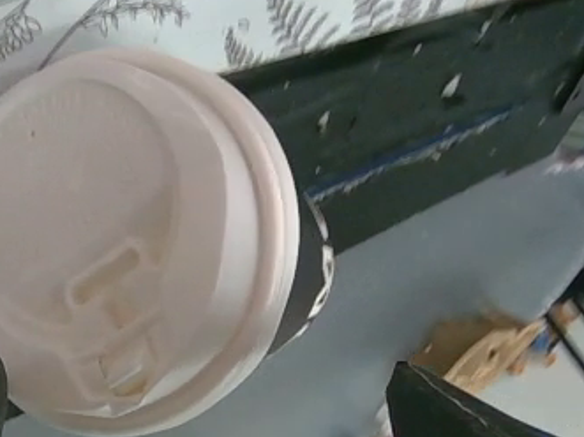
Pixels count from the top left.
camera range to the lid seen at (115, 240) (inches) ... 5.7
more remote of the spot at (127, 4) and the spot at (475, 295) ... spot at (475, 295)
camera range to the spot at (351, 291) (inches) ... 17.0
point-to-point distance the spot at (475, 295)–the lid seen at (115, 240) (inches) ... 21.8
